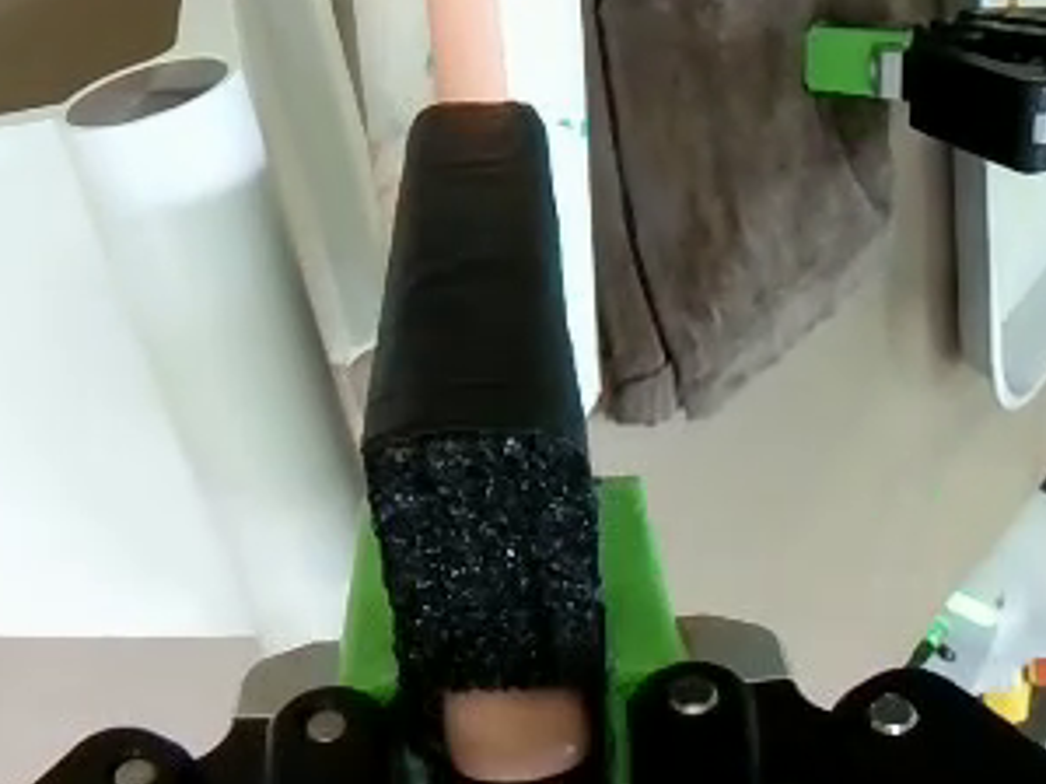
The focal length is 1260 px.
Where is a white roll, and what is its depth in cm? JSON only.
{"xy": [166, 138], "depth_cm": 15.6}
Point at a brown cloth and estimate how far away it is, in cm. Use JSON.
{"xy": [739, 183], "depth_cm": 39.5}
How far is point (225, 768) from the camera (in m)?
0.102
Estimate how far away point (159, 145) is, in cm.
15.6
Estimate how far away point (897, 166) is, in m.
0.497
